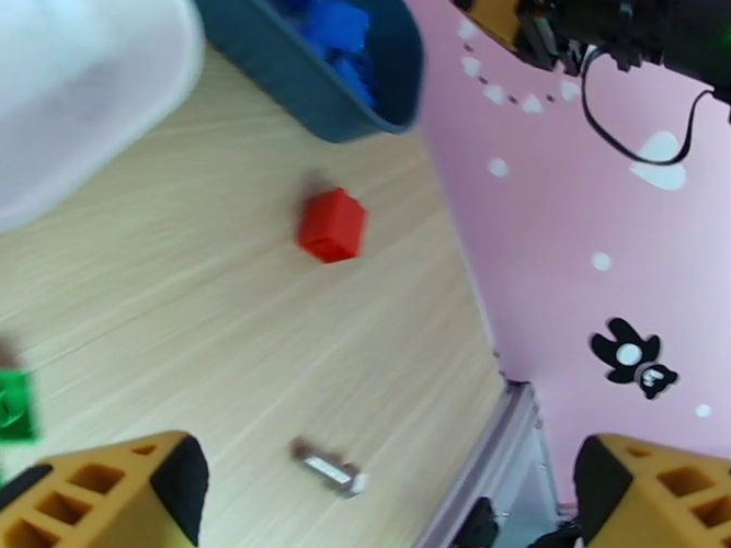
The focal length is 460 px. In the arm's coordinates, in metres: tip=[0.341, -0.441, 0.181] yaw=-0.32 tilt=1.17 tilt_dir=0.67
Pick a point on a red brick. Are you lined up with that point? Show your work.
Red brick: at (331, 224)
Spot straight below the gripper: (116, 417)
Offset right in the picture: about 0.113 m
Offset up in the picture: about 0.135 m
Picture right, in the arm's axes = (cos(yaw), sin(yaw)) = (cos(-0.32), sin(-0.32)) = (0.949, -0.315)
Picture up, in the arm's axes = (-sin(yaw), cos(yaw)) = (0.315, 0.949)
Move = offset right * picture right + offset up * picture up = 0.113 * (0.949, -0.315) + 0.135 * (0.315, 0.949) = (0.150, 0.093) m
Target = tip + move = (0.341, -0.441) + (0.150, 0.093) = (0.491, -0.348) m
Distance to move = sqrt(0.150^2 + 0.093^2) = 0.176 m
Lined up (within 0.02 m)? 0.176 >= 0.02, so no
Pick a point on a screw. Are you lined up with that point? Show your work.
Screw: at (329, 466)
Spot straight below the gripper: (116, 417)
Offset right in the picture: about 0.140 m
Offset up in the picture: about -0.021 m
Picture right, in the arm's axes = (cos(yaw), sin(yaw)) = (cos(-0.32), sin(-0.32)) = (0.949, -0.315)
Picture up, in the arm's axes = (-sin(yaw), cos(yaw)) = (0.315, 0.949)
Move = offset right * picture right + offset up * picture up = 0.140 * (0.949, -0.315) + (-0.021) * (0.315, 0.949) = (0.126, -0.064) m
Target = tip + move = (0.341, -0.441) + (0.126, -0.064) = (0.467, -0.505) m
Distance to move = sqrt(0.126^2 + (-0.064)^2) = 0.141 m
Lined up (within 0.02 m)? 0.141 >= 0.02, so no
